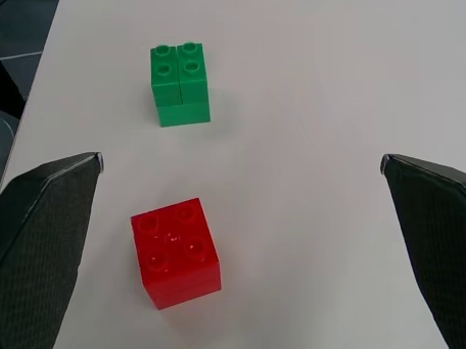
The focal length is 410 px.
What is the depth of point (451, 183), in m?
0.074
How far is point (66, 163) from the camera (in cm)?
8.5
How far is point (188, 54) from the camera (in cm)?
22.1
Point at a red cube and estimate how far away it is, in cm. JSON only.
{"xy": [177, 255], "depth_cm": 15.5}
